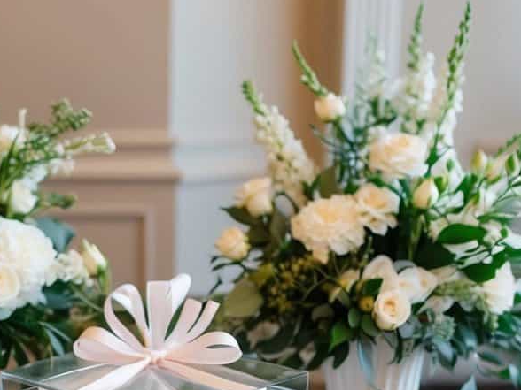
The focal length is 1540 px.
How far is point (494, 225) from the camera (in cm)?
154.7
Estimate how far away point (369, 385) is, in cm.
159.7
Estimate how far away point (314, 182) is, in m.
1.66
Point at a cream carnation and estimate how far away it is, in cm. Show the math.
Position in the image: (15, 259)
Edge pixels: (12, 306), (14, 220)
Apparent size = sqrt((14 - 12)**2 + (306 - 220)**2) = 86 px
Real size ~ 8.4 cm
Distance from the camera = focal length * real size / apparent size = 1540 * 8.4 / 86 = 150.4 cm
